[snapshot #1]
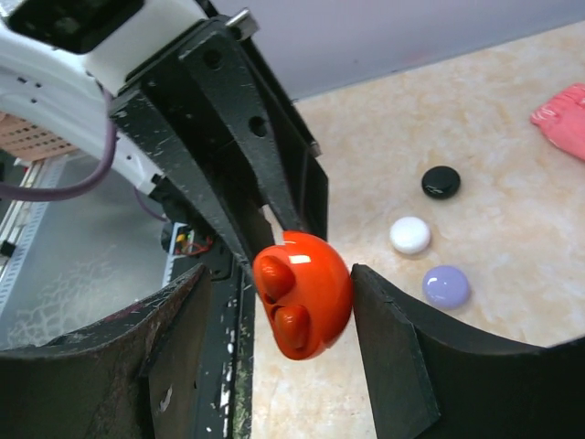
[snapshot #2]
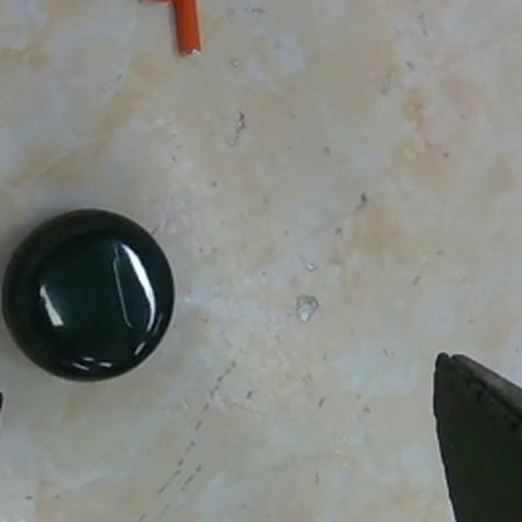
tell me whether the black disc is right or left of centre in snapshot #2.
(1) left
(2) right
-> 1
